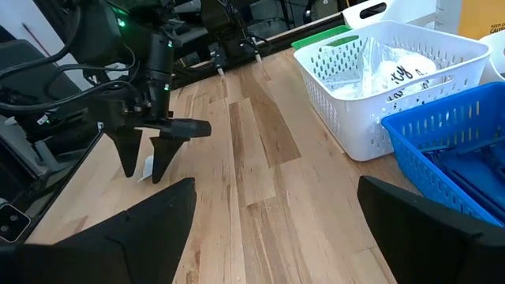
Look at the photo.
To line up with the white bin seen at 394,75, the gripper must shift right.
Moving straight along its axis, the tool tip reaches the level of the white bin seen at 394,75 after 164 mm.
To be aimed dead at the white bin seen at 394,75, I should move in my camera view up.
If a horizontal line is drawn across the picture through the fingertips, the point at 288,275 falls below it.
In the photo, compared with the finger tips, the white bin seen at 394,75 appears higher.
